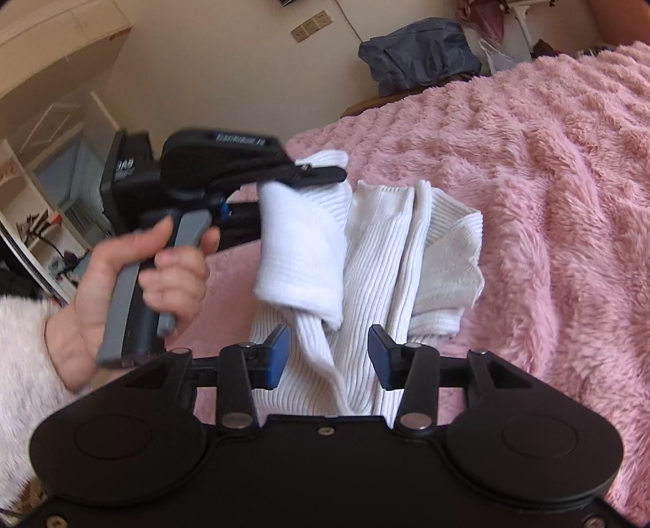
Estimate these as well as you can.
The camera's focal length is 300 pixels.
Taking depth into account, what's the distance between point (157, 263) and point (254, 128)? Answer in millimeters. Approximately 2079 millimeters.
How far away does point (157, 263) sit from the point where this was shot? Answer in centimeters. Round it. That's 17 centimeters.
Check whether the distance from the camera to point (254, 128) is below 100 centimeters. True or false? False.
